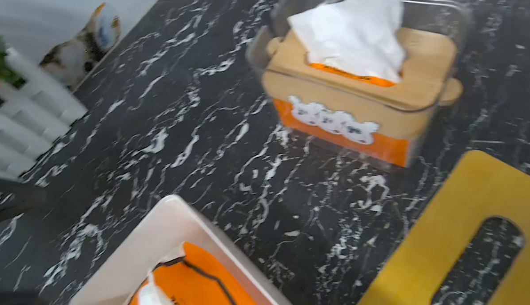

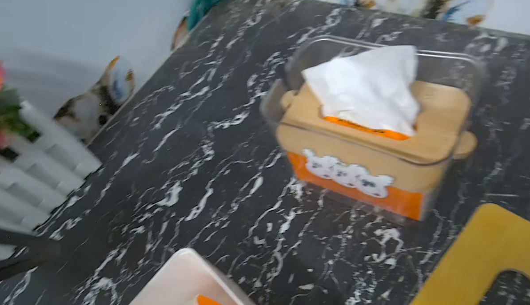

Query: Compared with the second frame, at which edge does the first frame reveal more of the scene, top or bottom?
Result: bottom
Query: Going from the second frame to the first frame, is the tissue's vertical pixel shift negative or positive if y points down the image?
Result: negative
